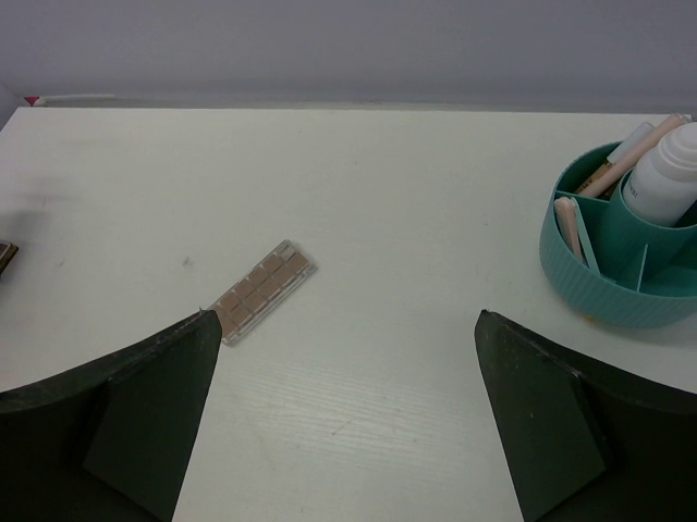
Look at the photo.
Laterally, the pale pink stick located at [621, 163] lies away from the gripper tips by 228 mm to the right.
For the fingertips to be even with the white bottle, the arm must advance 143 mm.
The left/right gap between the gripper fingers and the white bottle measures 212 mm to the right.
Looking down the gripper's axis, the fingertips are behind the pale pink stick located at [621, 163] by 211 mm.
